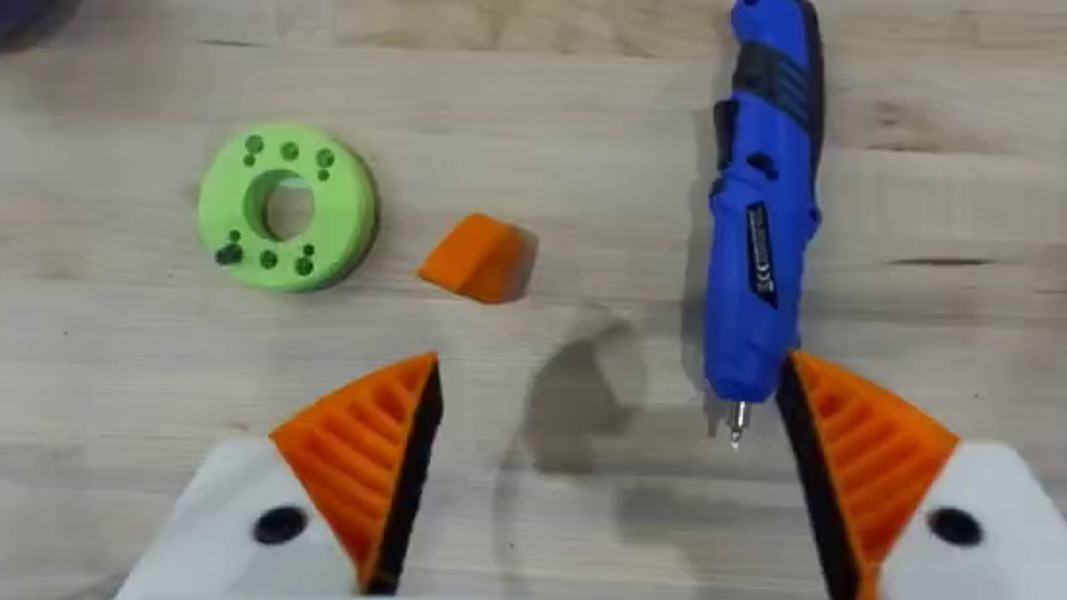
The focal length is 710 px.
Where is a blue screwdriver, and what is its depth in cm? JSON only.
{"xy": [770, 116], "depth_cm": 34.2}
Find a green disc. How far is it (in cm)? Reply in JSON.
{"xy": [276, 153], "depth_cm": 36.7}
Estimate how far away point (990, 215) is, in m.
0.37
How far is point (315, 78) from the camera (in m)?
0.39
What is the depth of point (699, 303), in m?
0.38
